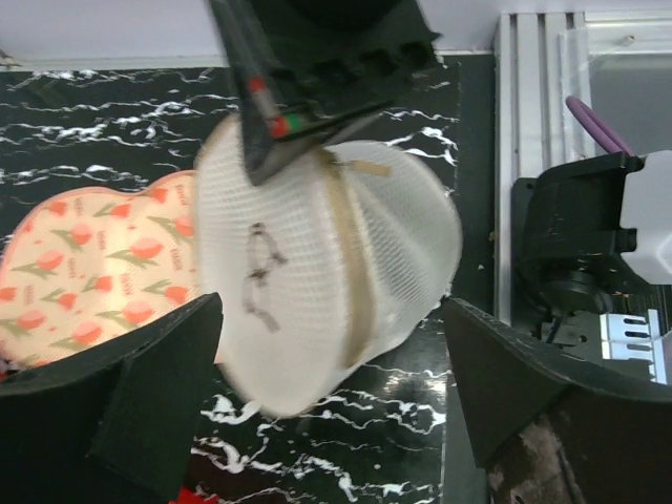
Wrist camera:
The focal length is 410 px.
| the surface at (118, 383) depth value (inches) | 3 |
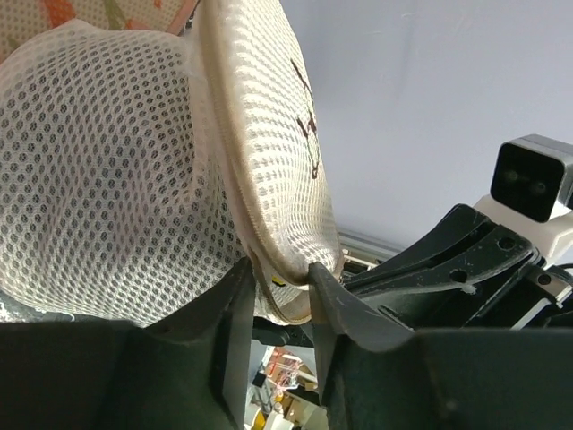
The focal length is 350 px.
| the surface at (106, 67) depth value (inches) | 6 |
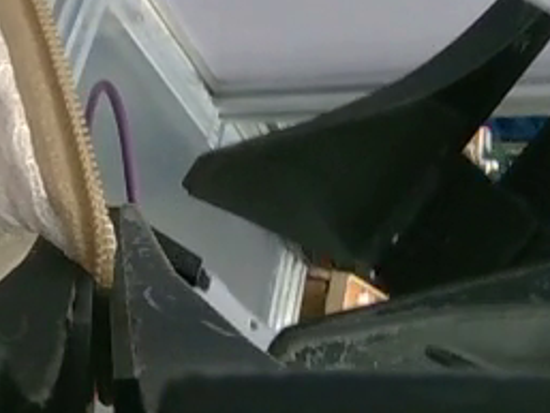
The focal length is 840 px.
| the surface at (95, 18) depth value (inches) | 24 |
